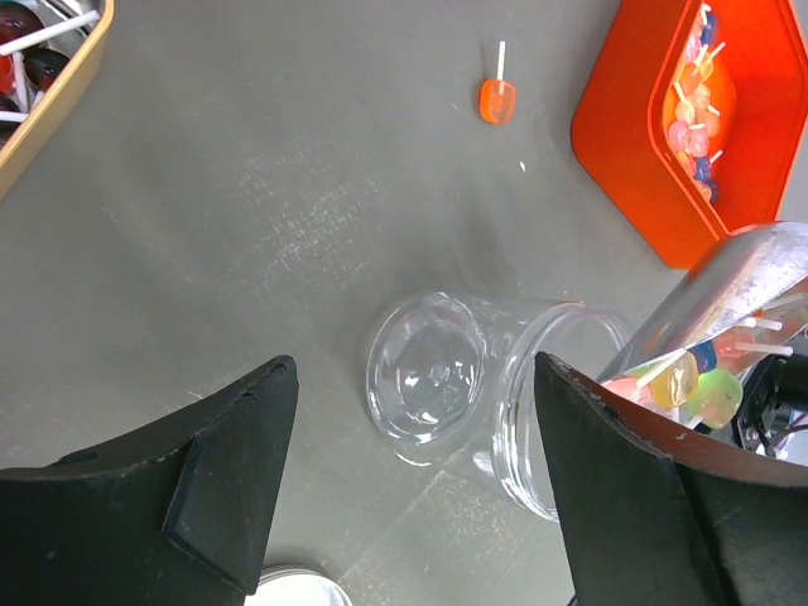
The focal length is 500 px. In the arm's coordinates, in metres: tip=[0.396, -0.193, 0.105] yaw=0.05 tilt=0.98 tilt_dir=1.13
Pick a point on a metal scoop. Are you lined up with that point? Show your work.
Metal scoop: at (720, 284)
Where the gripper would land if lowered vertically: (301, 338)
Offset right in the picture ≈ 0.106 m
Offset up in the picture ≈ 0.025 m
Picture right, in the arm's axes = (cos(yaw), sin(yaw)) = (cos(0.05), sin(0.05)) = (0.999, 0.050)
Picture up, in the arm's axes = (-sin(yaw), cos(yaw)) = (-0.050, 0.999)
Move = offset right × picture right + offset up × picture up = 0.106 × (0.999, 0.050) + 0.025 × (-0.050, 0.999) = (0.105, 0.030) m
Target = tip + move = (0.396, -0.193) + (0.105, 0.030) = (0.501, -0.163) m
Distance to move = √(0.105² + 0.030²) = 0.109 m
Lined up (within 0.02 m)? 0.109 ≥ 0.02, so no
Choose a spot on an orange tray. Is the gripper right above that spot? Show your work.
Orange tray: at (631, 114)
Where the gripper would land if lowered vertically: (301, 338)
Offset right in the picture ≈ 0.184 m
Offset up in the picture ≈ 0.122 m
Picture right, in the arm's axes = (cos(yaw), sin(yaw)) = (cos(0.05), sin(0.05)) = (0.999, 0.050)
Picture up, in the arm's axes = (-sin(yaw), cos(yaw)) = (-0.050, 0.999)
Move = offset right × picture right + offset up × picture up = 0.184 × (0.999, 0.050) + 0.122 × (-0.050, 0.999) = (0.178, 0.131) m
Target = tip + move = (0.396, -0.193) + (0.178, 0.131) = (0.574, -0.062) m
Distance to move = √(0.178² + 0.131²) = 0.221 m
Lined up (within 0.02 m)? 0.221 ≥ 0.02, so no
